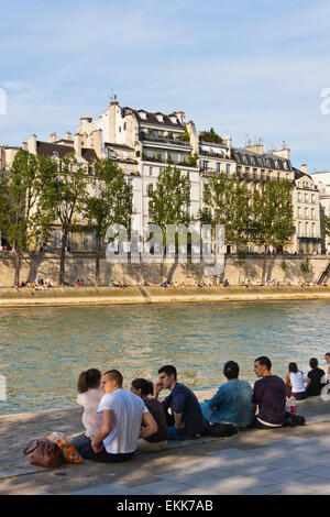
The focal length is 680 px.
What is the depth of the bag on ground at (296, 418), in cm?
1021.9
